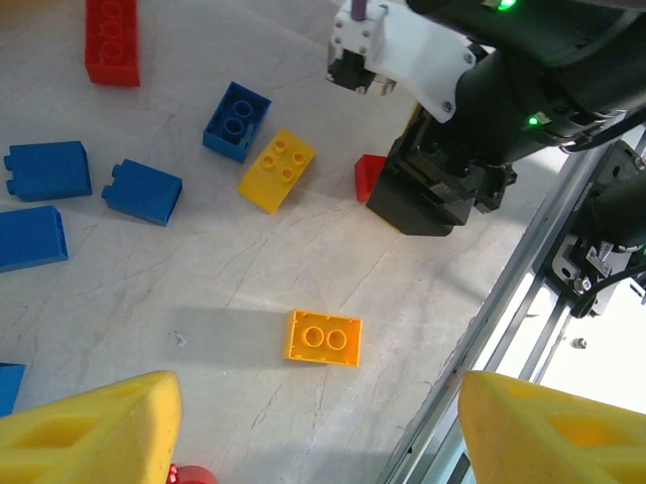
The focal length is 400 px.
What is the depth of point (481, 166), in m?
0.214
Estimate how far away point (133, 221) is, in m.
0.262
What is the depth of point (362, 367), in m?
0.285
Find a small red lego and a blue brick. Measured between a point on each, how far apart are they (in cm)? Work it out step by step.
Small red lego: pixel (368, 166), depth ≈ 30.2 cm
Blue brick: pixel (234, 125), depth ≈ 28.3 cm
Gap in the image plane ≈ 10.2 cm
Depth gap = 30.2 - 28.3 = 1.9 cm
Distance = sqrt(gap in the image plane^2 + depth gap^2) = sqrt(10.2^2 + 1.9^2) = 10.4 cm
